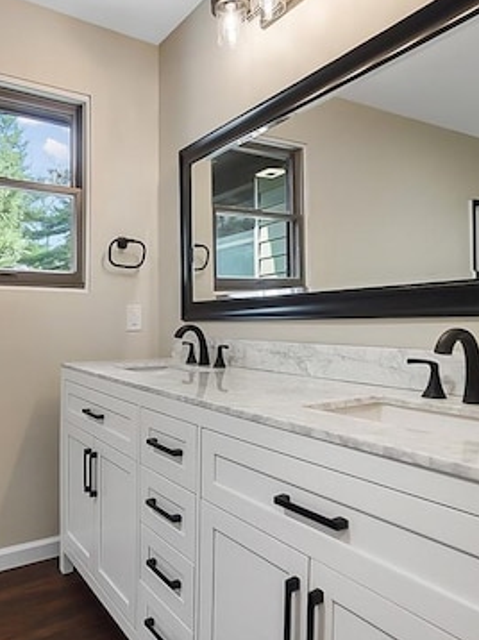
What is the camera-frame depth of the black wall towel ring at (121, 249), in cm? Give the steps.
Opposite edges: (106, 253), (147, 253)
Real span parallel to the image plane ~ 19.3 cm
Span in the image = 147 - 106 = 41 px
Focal length ~ 490 px
Distance = focal length * real span / span in the image = 490 * 19.3 / 41 = 230.7 cm
